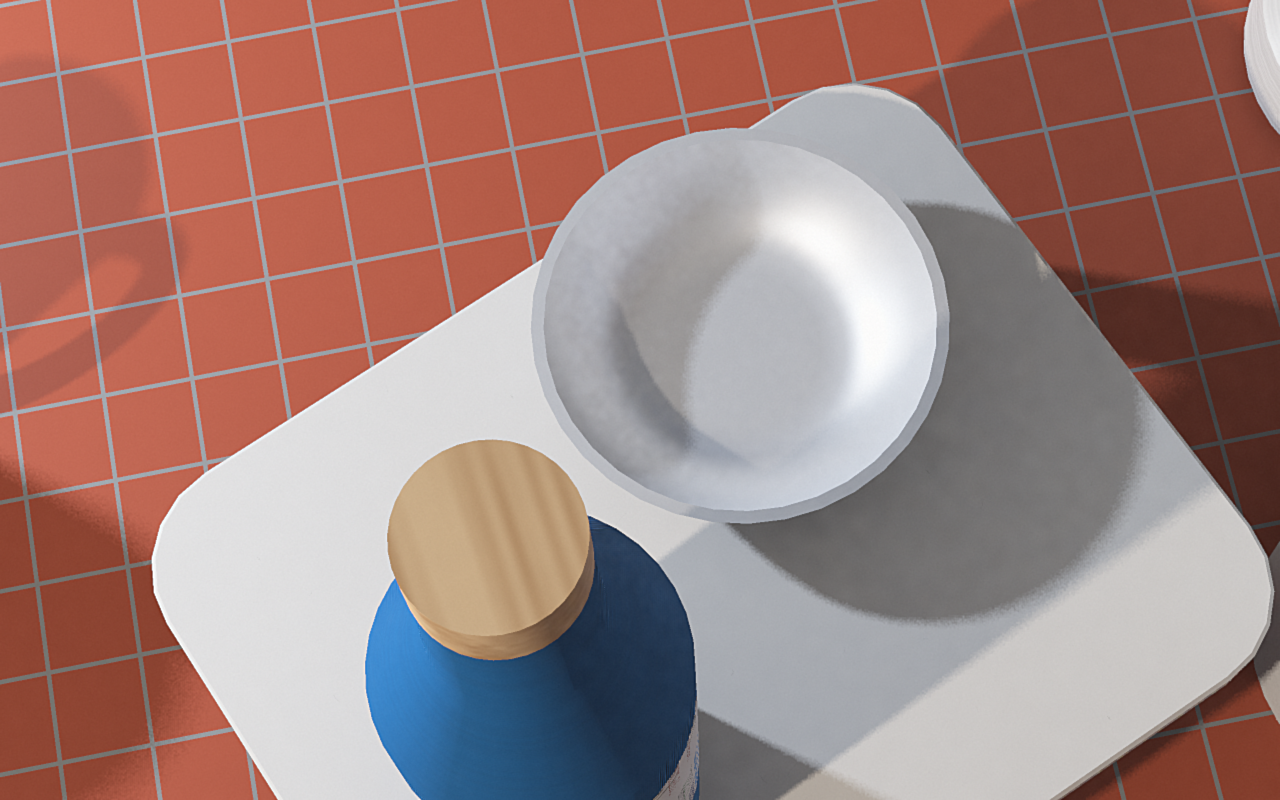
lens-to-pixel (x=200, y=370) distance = 738 millimetres
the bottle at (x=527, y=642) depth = 397 millimetres
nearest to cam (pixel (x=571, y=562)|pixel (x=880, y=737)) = pixel (x=571, y=562)
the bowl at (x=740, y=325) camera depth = 641 millimetres
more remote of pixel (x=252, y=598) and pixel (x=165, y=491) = pixel (x=165, y=491)
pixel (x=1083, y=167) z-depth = 749 millimetres
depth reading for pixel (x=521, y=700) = 432 millimetres
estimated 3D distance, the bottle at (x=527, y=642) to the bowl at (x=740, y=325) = 254 millimetres
